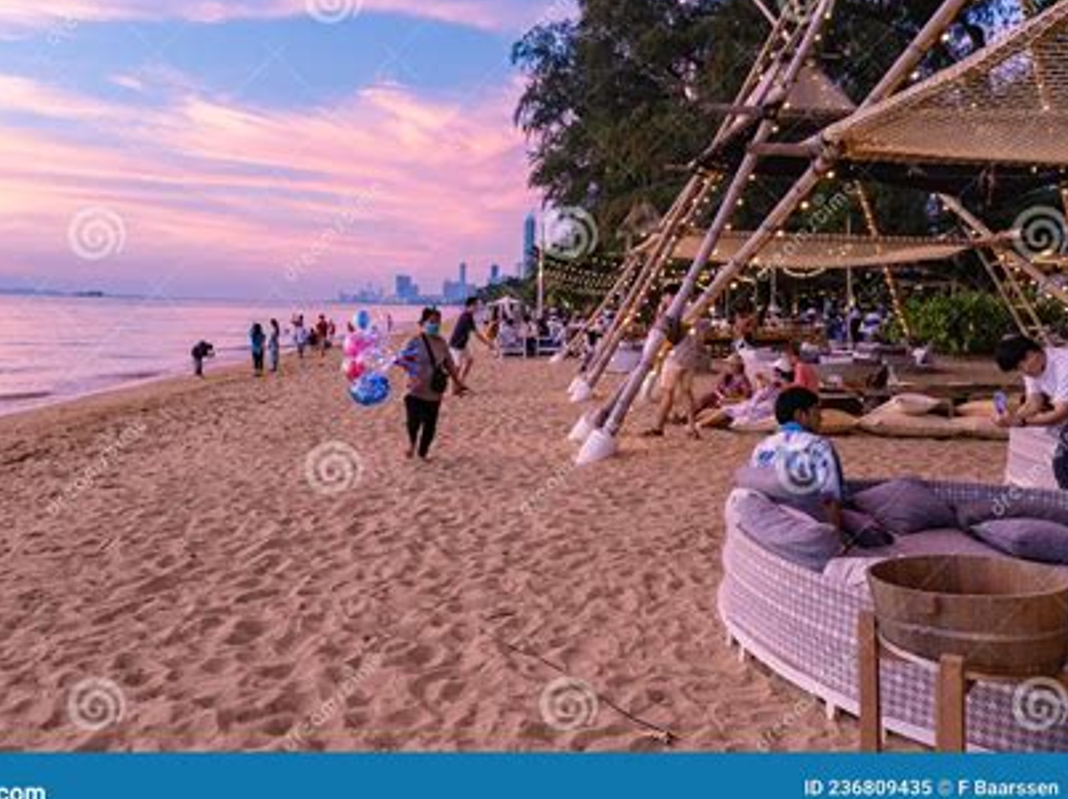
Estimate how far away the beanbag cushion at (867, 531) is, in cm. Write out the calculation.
Opposite edges: (841, 522), (893, 540)
Actual size ≈ 29.0 cm
Size in pixels = sqrt((893 - 841)^2 + (540 - 522)^2) = 55 px
Focal length ≈ 950 px
Depth = focal length * actual size / size in pixels = 950 * 29.0 / 55 = 500.9 cm
